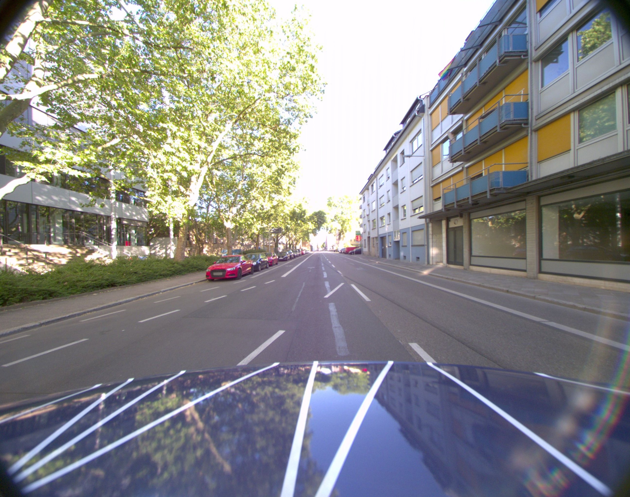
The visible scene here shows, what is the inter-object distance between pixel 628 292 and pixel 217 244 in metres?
56.2

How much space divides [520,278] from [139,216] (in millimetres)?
34898

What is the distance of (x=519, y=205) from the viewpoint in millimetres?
9640

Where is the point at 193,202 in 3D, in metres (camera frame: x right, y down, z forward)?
(-8.33, -3.29, 15.02)

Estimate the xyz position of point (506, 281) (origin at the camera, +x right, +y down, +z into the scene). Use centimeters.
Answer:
(816, 131, 947)

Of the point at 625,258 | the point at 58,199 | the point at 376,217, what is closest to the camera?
the point at 625,258

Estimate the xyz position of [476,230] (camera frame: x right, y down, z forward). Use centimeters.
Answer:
(921, -116, 1275)

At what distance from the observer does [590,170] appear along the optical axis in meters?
6.21

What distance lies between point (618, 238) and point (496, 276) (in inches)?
348

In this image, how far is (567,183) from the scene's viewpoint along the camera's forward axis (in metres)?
6.93

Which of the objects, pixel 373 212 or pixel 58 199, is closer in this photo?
pixel 58 199

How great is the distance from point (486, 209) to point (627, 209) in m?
8.19

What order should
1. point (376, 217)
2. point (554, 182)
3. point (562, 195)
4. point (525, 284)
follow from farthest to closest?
point (376, 217) → point (525, 284) → point (562, 195) → point (554, 182)

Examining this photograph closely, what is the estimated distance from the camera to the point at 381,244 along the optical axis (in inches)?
1261

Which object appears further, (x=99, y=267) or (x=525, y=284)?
(x=99, y=267)

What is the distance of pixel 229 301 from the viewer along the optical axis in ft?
24.7

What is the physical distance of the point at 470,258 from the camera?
12887 millimetres

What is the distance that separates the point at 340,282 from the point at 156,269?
1029cm

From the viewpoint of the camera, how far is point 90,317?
21.0 feet

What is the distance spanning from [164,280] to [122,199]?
19.4 metres

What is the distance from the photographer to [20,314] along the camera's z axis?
20.4 ft

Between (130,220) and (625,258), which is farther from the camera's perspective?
(130,220)

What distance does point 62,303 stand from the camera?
7.43 m
